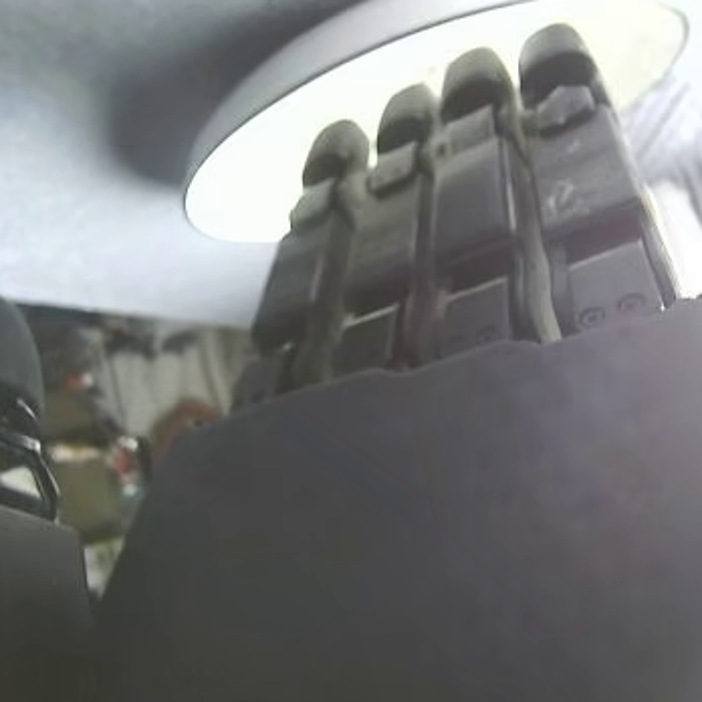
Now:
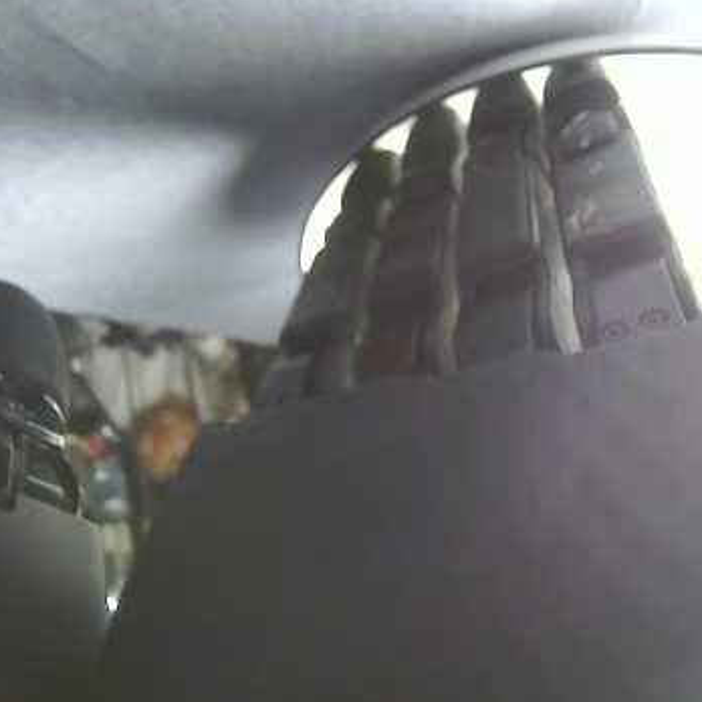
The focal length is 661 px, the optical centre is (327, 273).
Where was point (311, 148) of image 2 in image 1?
[206, 79]
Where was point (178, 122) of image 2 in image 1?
[46, 53]
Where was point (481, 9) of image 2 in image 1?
out of view
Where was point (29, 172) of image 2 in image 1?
out of view
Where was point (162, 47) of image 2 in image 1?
out of view
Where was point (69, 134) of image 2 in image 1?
out of view
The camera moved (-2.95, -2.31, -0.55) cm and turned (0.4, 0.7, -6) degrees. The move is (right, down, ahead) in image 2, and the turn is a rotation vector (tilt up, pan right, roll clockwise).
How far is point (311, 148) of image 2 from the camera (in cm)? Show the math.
Match in image 1: (206, 79)
Lens distortion: small
Corrected for the turn = (206, 79) rotated by (-0.4, -0.7, 6) degrees = (219, 72)
Disparity in x = 219 - 311 = -92 px
Pixels from centre = 219 - 327 = -108 px
Depth = (focal length · move right - pixels from centre · move ahead) / disparity = (661 · (-2.95) - (-108) · (-0.55)) / (-92) = (-1949.95 - 59.4) / (-92) = -2009.35 / (-92) = 21.8 cm
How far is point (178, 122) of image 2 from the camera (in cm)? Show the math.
Match in image 1: (46, 53)
Lens distortion: small
Corrected for the turn = (46, 53) rotated by (-0.4, -0.7, 6) degrees = (62, 28)
Disparity in x = 62 - 178 = -116 px
Pixels from centre = 62 - 327 = -265 px
Depth = (focal length · move right - pixels from centre · move ahead) / disparity = (661 · (-2.95) - (-265) · (-0.55)) / (-116) = (-1949.95 - 145.75) / (-116) = -2095.7 / (-116) = 18.1 cm
